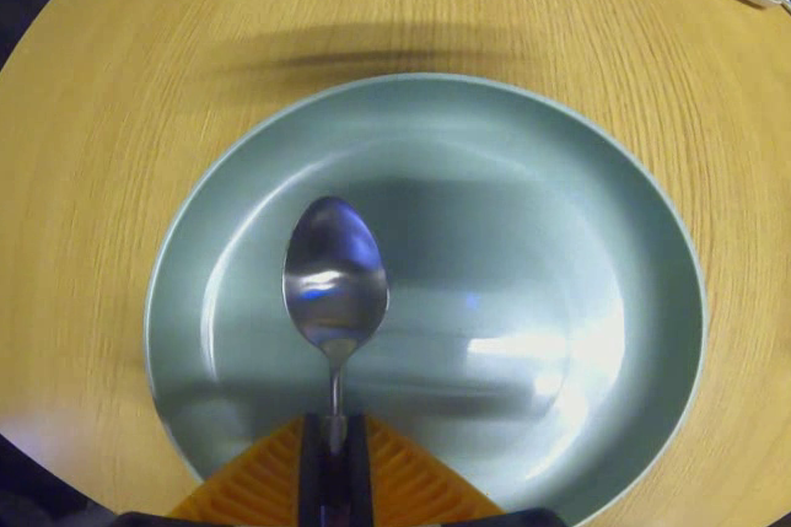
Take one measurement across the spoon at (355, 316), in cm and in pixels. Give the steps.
Real size ≈ 3.1 cm
Edges: (302, 334), (387, 307)
Apparent size = √((387 - 302)² + (334 - 307)²) = 89 px
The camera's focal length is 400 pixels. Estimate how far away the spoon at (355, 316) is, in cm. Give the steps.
Depth = focal length × real size / apparent size = 400 × 3.1 / 89 = 13.9 cm
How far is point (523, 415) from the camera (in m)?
0.13
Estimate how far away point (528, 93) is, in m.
0.11
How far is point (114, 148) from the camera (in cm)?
19.1
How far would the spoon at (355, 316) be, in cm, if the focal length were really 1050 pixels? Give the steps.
Depth = focal length × real size / apparent size = 1050 × 3.1 / 89 = 36.6 cm
